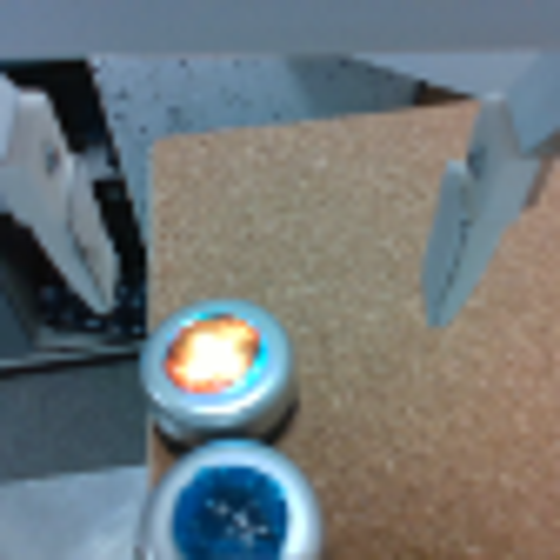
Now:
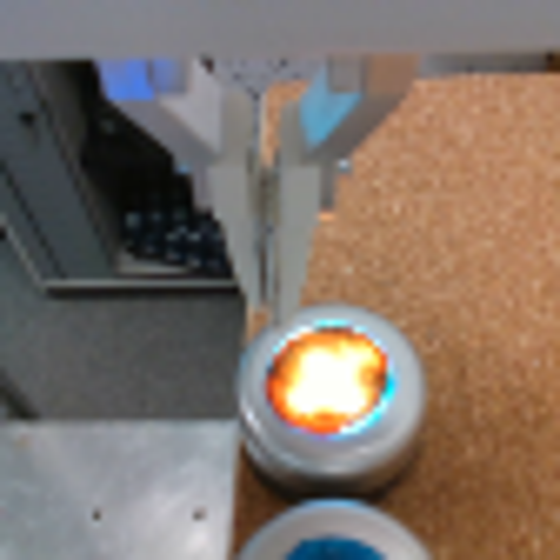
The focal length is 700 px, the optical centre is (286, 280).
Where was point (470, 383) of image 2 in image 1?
[331, 352]
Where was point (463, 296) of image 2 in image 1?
[324, 289]
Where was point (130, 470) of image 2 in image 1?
[64, 521]
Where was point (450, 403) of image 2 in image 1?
[317, 369]
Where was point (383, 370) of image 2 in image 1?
[256, 342]
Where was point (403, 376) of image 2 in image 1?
[272, 345]
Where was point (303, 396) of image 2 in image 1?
[194, 369]
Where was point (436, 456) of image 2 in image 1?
[310, 411]
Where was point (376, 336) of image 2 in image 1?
[249, 318]
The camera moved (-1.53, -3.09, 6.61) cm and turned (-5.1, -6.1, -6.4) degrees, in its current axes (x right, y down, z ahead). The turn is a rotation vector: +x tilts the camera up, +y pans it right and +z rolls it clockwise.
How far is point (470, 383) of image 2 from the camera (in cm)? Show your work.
In image 1: (331, 352)
Lens distortion: small
With the camera's turn undone = (331, 352) rotated by (5.1, 6.1, 6.4) degrees = (401, 299)
Disparity in y = 299 − 383 = -84 px
Pixels from centre = 299 − 280 = 19 px
Depth = (focal length × move down − pixels from centre × move ahead) ÷ disparity = (700 × (-3.09) − 19 × 6.61) ÷ (-84) = (-2163 − 125.59) ÷ (-84) = -2288.59 ÷ (-84) = 27.2 cm
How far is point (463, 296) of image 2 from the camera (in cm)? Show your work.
In image 1: (324, 289)
Lens distortion: small
With the camera's turn undone = (324, 289) rotated by (5.1, 6.1, 6.4) degrees = (402, 235)
Disparity in x = 402 − 463 = -61 px
Pixels from centre = 402 − 286 = 116 px
Depth = (focal length × move right − pixels from centre × move ahead) ÷ disparity = (700 × (-1.53) − 116 × 6.61) ÷ (-61) = (-1071 − 766.76) ÷ (-61) = -1837.76 ÷ (-61) = 30.1 cm
